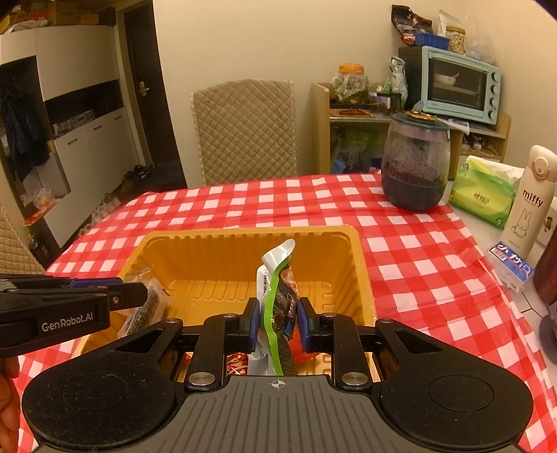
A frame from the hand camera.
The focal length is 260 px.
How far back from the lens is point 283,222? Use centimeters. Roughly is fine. Roughly 42 cm
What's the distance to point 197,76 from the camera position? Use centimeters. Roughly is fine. Roughly 105 cm
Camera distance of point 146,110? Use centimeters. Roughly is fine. Roughly 255 cm
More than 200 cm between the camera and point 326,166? No
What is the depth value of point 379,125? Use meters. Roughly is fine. Roughly 1.17 m
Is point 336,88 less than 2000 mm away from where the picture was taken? Yes
